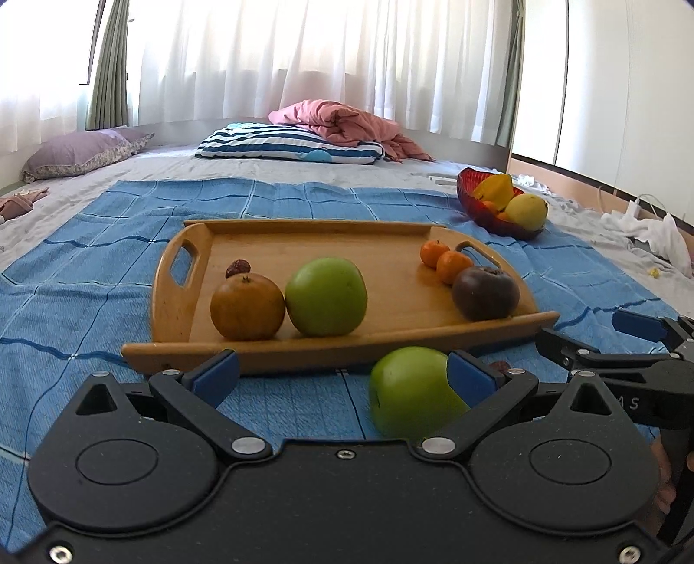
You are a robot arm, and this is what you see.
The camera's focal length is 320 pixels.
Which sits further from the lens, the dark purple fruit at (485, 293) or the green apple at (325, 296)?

dark purple fruit

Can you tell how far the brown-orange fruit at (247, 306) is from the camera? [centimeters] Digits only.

20.6

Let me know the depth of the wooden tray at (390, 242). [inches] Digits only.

17.0

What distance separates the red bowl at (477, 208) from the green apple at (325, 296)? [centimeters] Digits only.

47.7

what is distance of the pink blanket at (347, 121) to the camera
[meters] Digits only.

1.112

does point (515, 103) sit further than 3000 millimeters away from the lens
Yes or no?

no

